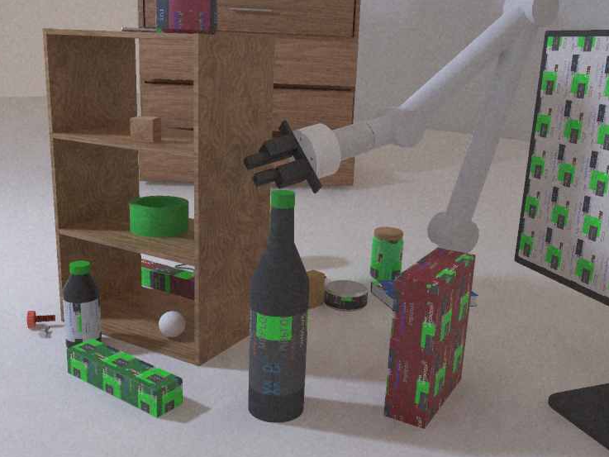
**distance the bolt @ [38, 318] and the bottle @ [278, 321]
(1) 20.0 inches
(2) 33.9 inches**
1

**Could you estimate how far the ball @ [172, 324] is from the camera?
(1) 23.3 inches
(2) 41.4 inches**
2

**Estimate the true distance between pixel [411, 373] and the cube @ [145, 129].
(1) 29.1 inches
(2) 20.7 inches
(3) 14.7 inches**
2

**What's the distance from my viewpoint to pixel [411, 373]?
(1) 70.1 inches
(2) 33.3 inches
(3) 310.5 inches
(4) 147.6 inches**
2

**The bolt @ [38, 318] is how far from the camera?
(1) 28.0 inches
(2) 43.4 inches**
2

**What's the distance to the bottle @ [278, 321] from the camera position?
(1) 67.0 inches
(2) 32.2 inches
(3) 139.4 inches**
2

**How far is pixel [191, 207] from pixel [124, 318]?
(1) 34.0 inches
(2) 65.6 inches**
1

**Need to know the nearer one: the cube @ [145, 129] or pixel [497, 451].
(1) pixel [497, 451]
(2) the cube @ [145, 129]**
1

